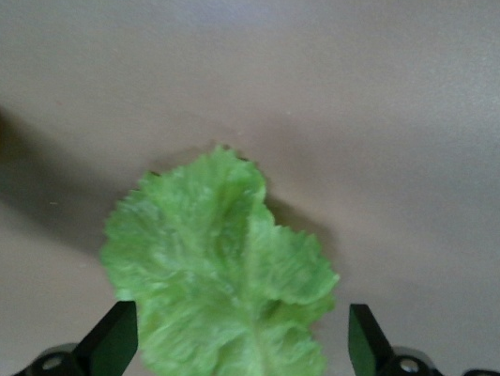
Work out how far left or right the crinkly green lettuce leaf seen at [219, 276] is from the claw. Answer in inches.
Left: 0.6 in

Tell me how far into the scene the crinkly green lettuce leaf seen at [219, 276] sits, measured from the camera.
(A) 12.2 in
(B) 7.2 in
B

